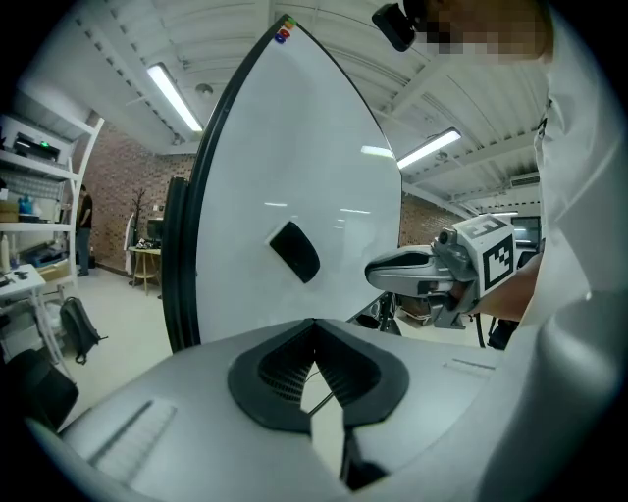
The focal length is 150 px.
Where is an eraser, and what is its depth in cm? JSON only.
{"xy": [294, 250], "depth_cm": 28.1}
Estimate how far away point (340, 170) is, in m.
0.37
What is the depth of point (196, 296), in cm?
15.8
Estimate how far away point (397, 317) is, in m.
2.12
